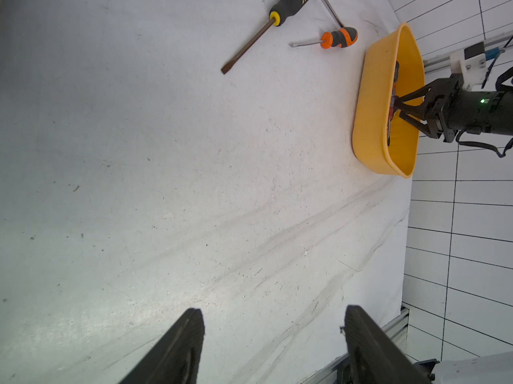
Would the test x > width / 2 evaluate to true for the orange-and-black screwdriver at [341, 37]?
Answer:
yes
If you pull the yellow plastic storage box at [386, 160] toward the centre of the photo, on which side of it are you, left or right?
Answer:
left
